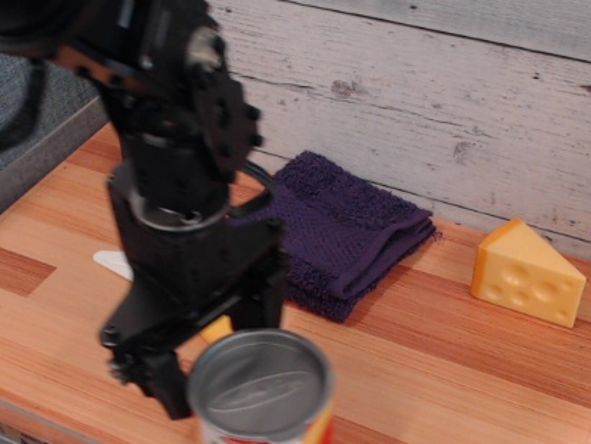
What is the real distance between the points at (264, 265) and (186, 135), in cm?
9.9
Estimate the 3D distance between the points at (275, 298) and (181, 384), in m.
0.061
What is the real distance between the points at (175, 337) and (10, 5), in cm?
19.0
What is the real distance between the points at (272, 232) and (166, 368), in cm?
7.9
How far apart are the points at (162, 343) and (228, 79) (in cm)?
12.2
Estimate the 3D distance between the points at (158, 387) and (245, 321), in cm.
7.2
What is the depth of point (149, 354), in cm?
37.0
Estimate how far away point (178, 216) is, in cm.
33.8
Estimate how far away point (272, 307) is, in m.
0.413
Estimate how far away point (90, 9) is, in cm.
21.9
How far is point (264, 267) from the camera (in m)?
0.403
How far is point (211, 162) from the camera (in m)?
0.331
